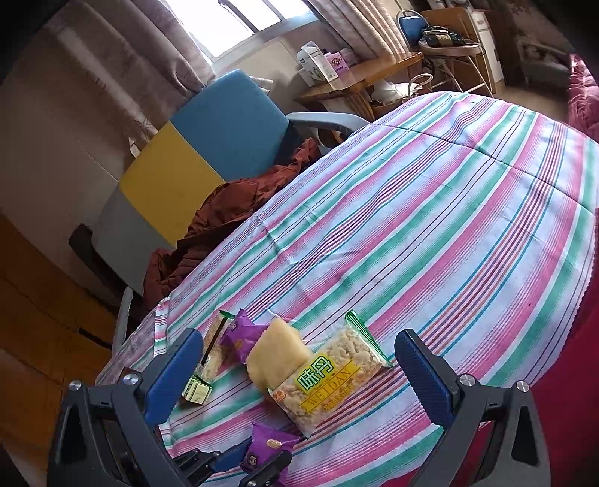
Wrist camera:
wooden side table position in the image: <359, 82>
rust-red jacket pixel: <240, 210>
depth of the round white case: Not in the image.
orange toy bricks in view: No.
